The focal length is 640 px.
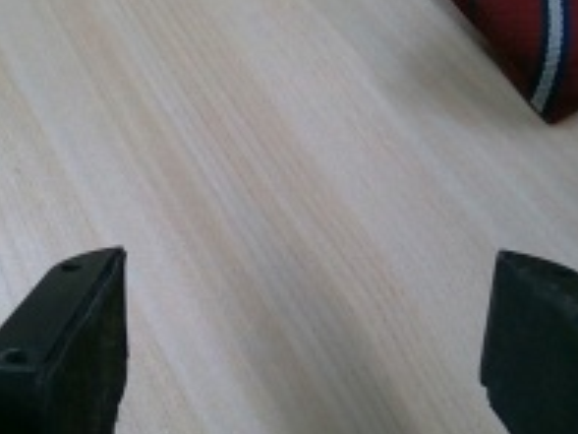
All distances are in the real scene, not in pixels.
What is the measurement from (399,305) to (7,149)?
0.117 m

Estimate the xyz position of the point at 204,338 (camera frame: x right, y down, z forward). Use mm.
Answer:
(-21, 30, 157)

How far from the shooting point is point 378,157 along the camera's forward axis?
0.168m

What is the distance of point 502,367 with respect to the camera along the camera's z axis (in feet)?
0.322

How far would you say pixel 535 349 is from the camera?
0.291 ft

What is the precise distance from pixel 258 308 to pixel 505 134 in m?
0.076

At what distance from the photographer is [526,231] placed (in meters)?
0.158

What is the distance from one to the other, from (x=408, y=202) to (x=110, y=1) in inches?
4.20

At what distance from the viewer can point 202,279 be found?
0.530 feet

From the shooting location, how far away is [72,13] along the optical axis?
0.191 metres

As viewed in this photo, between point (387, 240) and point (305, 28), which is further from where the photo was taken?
point (305, 28)

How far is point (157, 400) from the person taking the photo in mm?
153

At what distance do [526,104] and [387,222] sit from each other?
47mm

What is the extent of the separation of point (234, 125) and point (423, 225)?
0.185ft

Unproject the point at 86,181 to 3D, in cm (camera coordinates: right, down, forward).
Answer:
(-5.5, -1.0, 17.3)

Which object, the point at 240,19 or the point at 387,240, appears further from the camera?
the point at 240,19

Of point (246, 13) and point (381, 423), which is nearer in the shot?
point (381, 423)

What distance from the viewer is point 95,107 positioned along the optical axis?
0.591 feet

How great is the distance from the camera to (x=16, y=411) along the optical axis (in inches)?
2.53

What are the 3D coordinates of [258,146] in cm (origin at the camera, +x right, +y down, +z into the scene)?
(-0.8, -1.9, 17.2)

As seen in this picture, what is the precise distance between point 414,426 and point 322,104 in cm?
8.5
